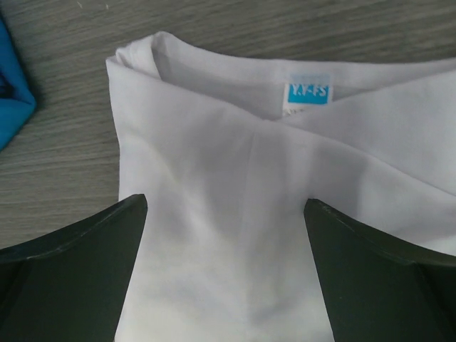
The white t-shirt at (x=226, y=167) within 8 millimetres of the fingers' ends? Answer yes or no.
No.
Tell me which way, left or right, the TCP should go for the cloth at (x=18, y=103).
left
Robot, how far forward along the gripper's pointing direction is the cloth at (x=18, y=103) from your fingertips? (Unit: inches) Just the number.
2.4
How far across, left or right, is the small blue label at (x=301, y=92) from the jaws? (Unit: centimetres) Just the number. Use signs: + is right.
+4.1
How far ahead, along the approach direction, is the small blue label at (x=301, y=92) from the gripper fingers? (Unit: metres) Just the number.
0.044
